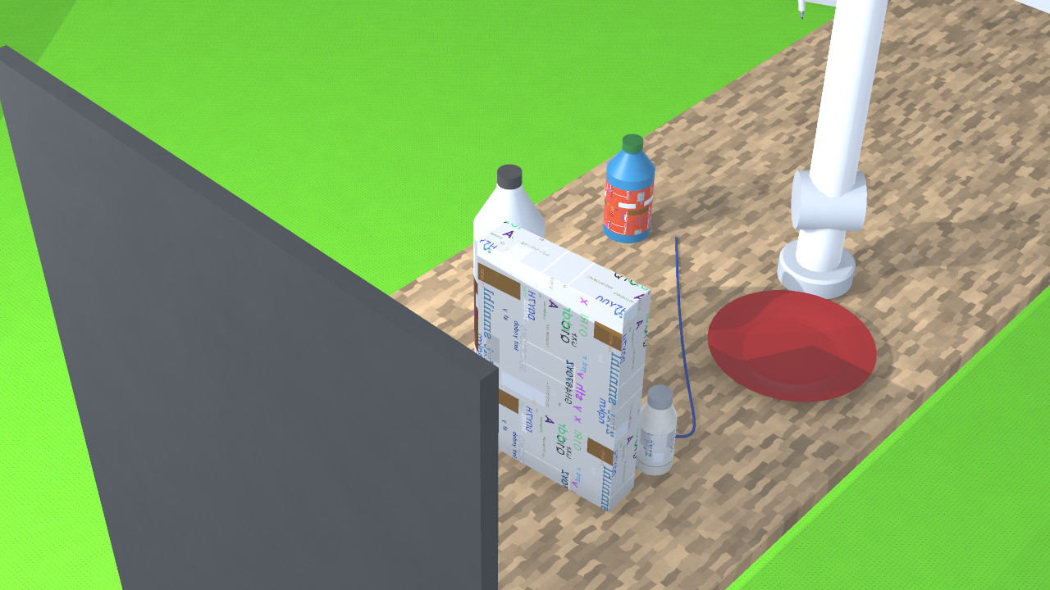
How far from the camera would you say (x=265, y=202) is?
374.6 centimetres

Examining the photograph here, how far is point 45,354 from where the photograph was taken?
3300mm

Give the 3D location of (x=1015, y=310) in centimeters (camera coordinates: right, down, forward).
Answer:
(68.9, 2.1, 208.2)

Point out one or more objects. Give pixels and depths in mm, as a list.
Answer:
- box (563, 360): 1671 mm
- bottle (656, 432): 1766 mm

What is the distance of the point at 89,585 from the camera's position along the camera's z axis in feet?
9.207

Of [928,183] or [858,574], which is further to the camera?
[858,574]

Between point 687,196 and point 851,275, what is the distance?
308 mm

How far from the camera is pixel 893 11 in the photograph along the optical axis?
2.710 m

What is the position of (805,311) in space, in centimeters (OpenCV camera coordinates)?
(38.5, 2.3, 203.9)

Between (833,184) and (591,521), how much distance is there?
57.4 cm

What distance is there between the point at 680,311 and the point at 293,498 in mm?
781

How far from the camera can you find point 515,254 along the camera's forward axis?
1641 millimetres

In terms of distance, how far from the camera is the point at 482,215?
179.5cm

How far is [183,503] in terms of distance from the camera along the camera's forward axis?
163.7 cm

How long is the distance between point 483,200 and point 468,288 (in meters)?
1.700

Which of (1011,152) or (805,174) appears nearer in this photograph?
(805,174)

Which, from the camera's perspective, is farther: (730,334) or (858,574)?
(858,574)

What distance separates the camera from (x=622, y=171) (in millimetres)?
2099
